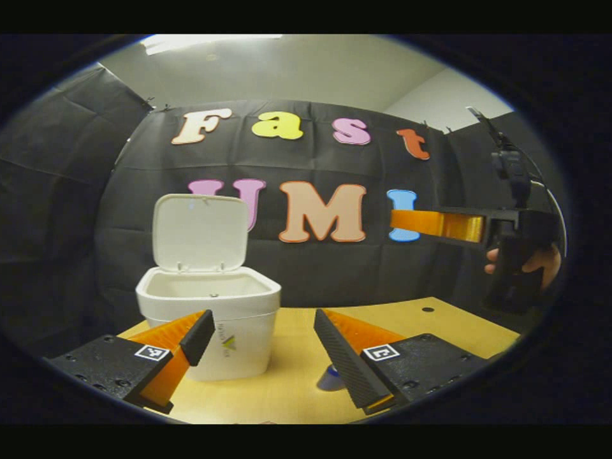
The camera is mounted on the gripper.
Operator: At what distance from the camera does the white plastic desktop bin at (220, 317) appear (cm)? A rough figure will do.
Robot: It's roughly 23 cm from the lens.
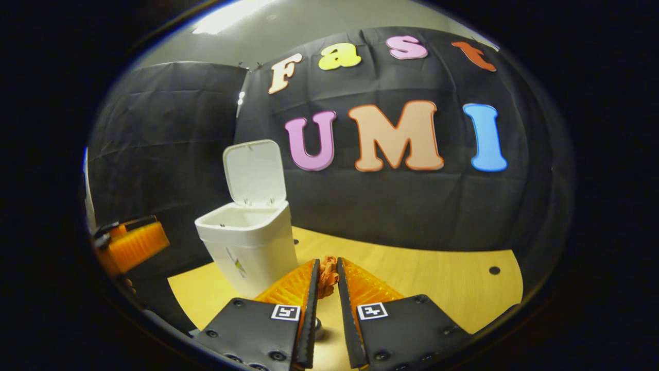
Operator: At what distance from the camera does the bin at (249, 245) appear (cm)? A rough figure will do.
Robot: It's roughly 26 cm from the lens.
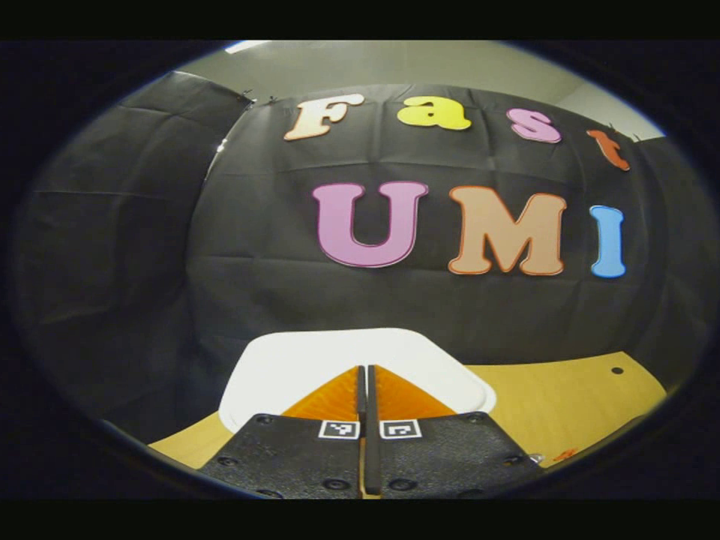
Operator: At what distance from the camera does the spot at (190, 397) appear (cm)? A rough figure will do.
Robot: It's roughly 59 cm from the lens.
